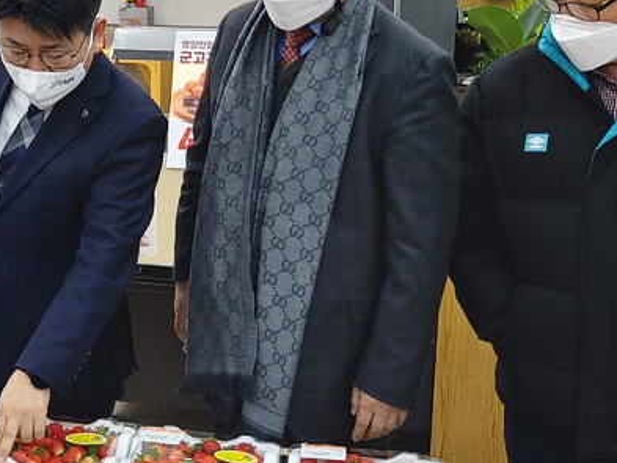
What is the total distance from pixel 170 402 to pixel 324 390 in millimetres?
1628

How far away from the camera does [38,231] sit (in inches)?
61.5

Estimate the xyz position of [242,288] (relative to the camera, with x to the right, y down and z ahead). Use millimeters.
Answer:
(-112, 96, 1630)

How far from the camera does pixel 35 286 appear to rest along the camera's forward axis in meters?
1.60

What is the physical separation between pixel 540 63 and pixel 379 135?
30 centimetres

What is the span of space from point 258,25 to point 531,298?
650mm

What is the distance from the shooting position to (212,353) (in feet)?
5.48

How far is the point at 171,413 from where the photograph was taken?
10.9 ft

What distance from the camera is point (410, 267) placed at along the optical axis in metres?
1.53

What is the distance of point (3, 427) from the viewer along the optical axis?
55.8 inches

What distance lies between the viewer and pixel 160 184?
2859 millimetres

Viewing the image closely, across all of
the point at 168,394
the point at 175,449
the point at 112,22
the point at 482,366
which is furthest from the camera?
the point at 112,22

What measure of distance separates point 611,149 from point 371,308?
46 centimetres

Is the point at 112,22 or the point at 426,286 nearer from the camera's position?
the point at 426,286

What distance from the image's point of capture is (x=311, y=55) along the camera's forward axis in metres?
1.57

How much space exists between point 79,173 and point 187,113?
4.13 ft

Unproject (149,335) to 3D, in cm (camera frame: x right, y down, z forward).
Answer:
(-51, 33, 311)

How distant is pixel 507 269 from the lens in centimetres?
168

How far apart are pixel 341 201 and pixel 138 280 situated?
159 cm

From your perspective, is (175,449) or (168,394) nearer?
(175,449)

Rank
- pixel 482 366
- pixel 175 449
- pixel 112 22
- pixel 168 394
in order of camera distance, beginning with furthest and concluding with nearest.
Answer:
pixel 112 22 → pixel 168 394 → pixel 482 366 → pixel 175 449

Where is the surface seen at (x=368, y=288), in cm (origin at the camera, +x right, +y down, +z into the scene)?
(10, 9, 159)

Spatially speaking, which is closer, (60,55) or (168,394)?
(60,55)
